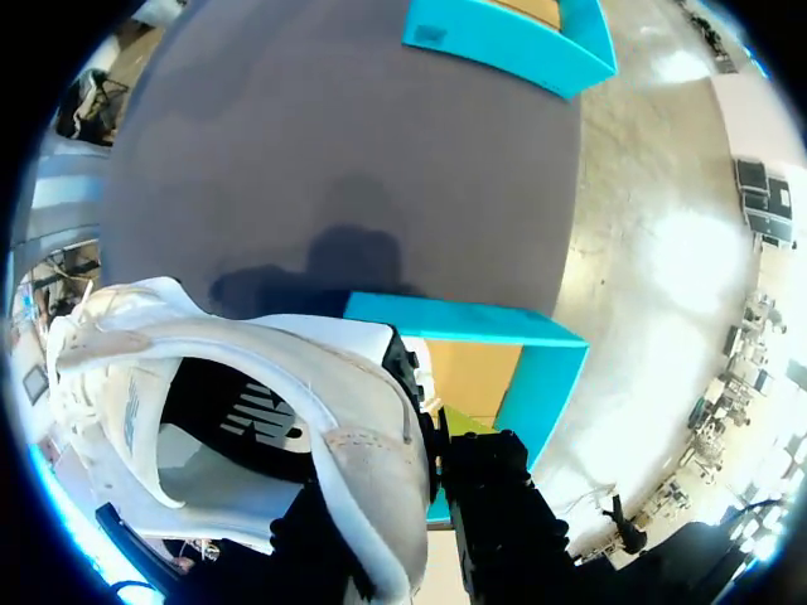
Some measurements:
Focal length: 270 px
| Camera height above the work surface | 36.8 cm. |
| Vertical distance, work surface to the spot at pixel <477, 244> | 0.0 cm. |
